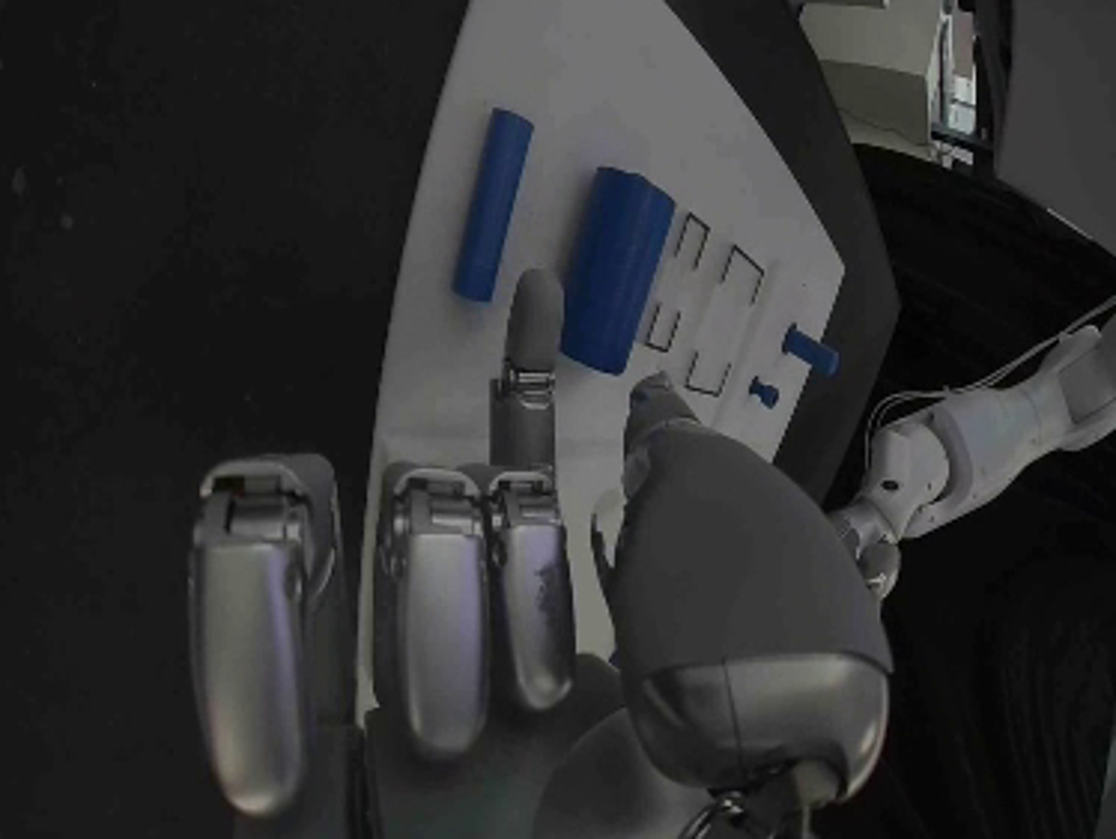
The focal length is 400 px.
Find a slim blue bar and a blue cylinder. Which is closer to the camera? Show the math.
Slim blue bar: pixel (505, 144), depth ~ 11.1 cm
Blue cylinder: pixel (625, 225), depth ~ 13.4 cm
Compare the depths: 11.1 < 13.4
Answer: slim blue bar
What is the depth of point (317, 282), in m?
0.110
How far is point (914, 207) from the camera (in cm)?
104.5
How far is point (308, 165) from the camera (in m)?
0.096
